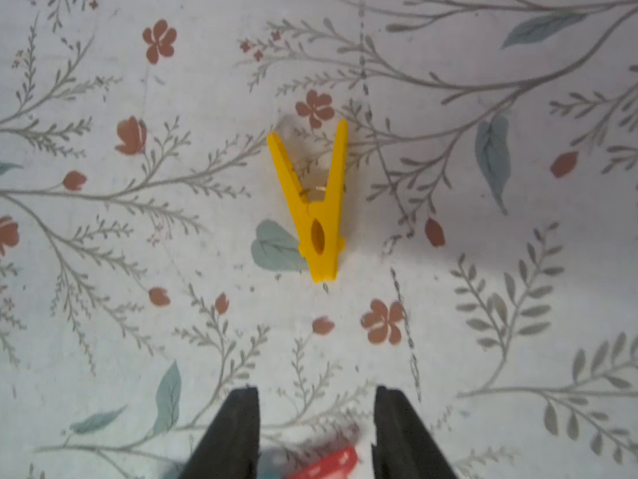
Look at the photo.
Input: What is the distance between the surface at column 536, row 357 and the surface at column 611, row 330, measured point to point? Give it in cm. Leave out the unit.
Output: 2.6
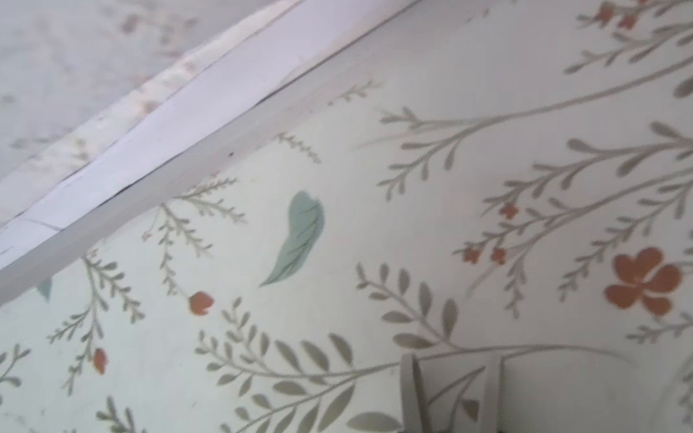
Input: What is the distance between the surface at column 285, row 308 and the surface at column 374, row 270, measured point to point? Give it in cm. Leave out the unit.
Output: 2.9
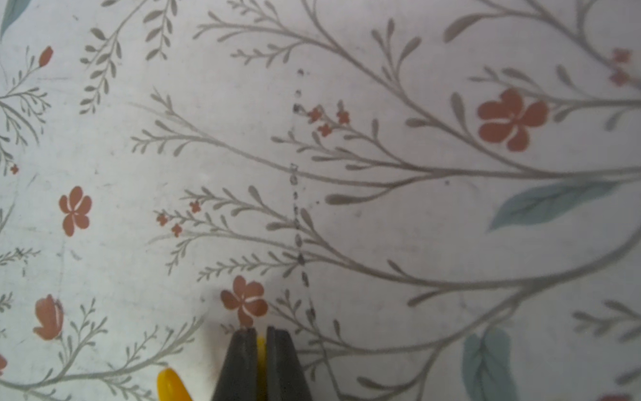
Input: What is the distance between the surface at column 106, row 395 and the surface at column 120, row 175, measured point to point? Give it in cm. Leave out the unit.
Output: 7.3
